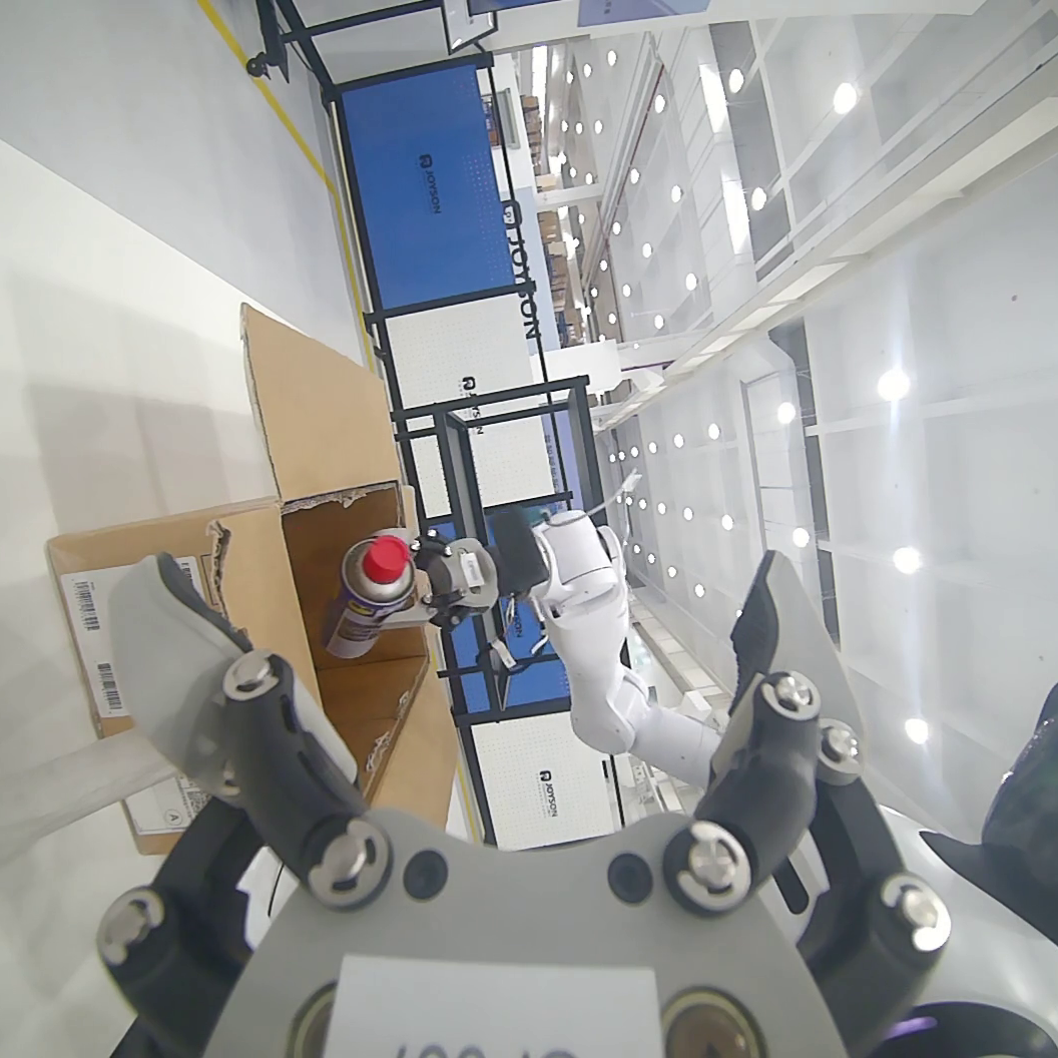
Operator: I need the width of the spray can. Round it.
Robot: Approximately 5 centimeters.
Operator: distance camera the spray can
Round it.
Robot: Approximately 39 centimeters.
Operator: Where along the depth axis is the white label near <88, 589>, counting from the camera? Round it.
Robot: Approximately 31 centimeters.
